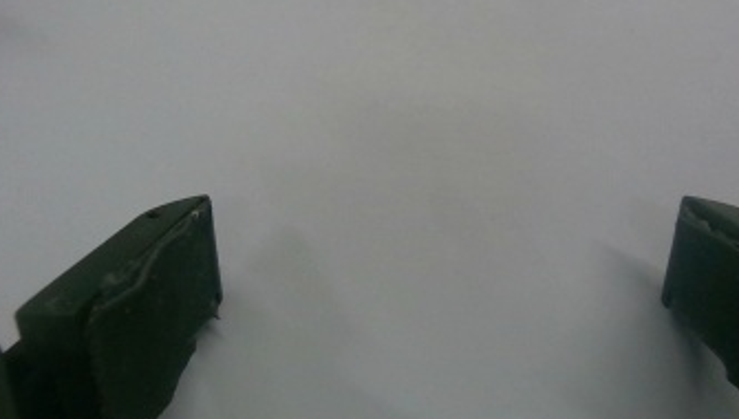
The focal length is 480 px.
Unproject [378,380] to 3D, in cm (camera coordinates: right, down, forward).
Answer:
(0.2, 3.5, 10.1)

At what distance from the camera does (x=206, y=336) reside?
0.348 feet

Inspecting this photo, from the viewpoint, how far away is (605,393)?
3.85 inches

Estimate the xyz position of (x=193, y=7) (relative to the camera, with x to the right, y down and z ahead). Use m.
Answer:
(-0.060, -0.069, 0.163)

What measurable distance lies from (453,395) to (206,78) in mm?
112

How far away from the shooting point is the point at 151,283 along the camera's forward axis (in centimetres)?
6.9

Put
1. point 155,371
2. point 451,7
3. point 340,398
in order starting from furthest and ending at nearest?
point 451,7 > point 340,398 > point 155,371

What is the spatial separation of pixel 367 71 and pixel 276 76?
2.7cm

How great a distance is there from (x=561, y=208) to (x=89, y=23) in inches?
6.31

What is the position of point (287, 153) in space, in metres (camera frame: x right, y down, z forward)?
(-0.022, -0.015, 0.131)

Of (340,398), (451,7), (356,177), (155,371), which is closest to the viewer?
(155,371)

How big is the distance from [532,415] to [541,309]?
0.073ft

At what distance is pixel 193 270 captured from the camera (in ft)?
0.27

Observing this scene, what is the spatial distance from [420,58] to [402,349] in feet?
0.28

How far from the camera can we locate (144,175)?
5.11 inches

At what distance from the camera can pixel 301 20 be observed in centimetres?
15.3

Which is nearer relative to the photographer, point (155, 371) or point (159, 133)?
point (155, 371)

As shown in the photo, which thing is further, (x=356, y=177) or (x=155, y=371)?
(x=356, y=177)

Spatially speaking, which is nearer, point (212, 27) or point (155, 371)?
point (155, 371)

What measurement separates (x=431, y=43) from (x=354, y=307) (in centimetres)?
8.7

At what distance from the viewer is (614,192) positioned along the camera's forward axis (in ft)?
0.39

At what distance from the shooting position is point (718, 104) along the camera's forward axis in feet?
0.43

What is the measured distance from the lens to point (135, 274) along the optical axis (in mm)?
66
